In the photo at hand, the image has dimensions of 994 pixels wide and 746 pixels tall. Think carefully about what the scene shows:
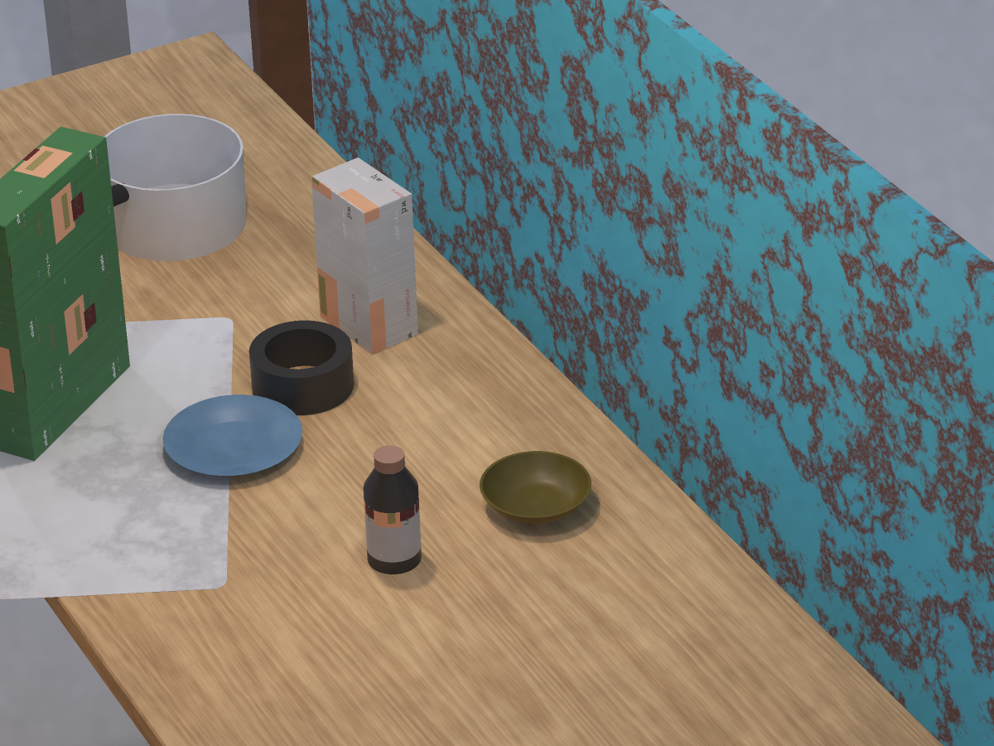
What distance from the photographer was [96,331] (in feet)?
11.498

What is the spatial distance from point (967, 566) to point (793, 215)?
0.391 m

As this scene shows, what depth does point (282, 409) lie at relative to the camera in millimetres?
3491

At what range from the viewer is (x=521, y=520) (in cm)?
331.5

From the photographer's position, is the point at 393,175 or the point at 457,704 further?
the point at 393,175

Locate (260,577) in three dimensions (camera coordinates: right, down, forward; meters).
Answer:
(-0.233, 0.201, 3.282)

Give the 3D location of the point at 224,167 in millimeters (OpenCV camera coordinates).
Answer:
(-317, -239, 3857)

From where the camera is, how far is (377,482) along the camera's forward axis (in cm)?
323.3

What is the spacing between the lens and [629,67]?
138.57 inches

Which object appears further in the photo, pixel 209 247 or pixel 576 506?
pixel 209 247

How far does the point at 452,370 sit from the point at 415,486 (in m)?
0.345

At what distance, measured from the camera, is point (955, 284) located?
3063mm

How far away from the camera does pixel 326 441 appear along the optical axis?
346.8 cm

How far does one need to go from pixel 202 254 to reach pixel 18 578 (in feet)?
1.979

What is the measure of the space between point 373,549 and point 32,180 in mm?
514

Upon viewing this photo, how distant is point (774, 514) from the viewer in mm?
3527

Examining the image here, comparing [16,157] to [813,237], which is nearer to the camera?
[813,237]

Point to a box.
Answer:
[365, 254]
